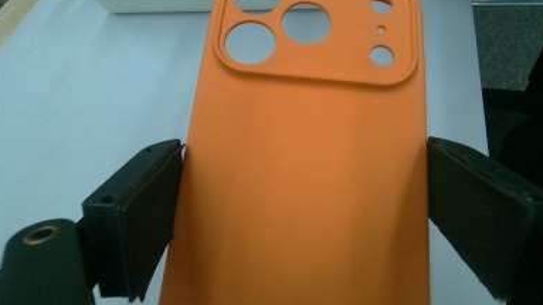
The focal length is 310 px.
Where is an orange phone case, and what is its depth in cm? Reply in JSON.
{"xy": [301, 219], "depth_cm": 8.3}
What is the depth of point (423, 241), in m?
0.082
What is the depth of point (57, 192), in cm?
25.3
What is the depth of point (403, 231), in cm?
8.3
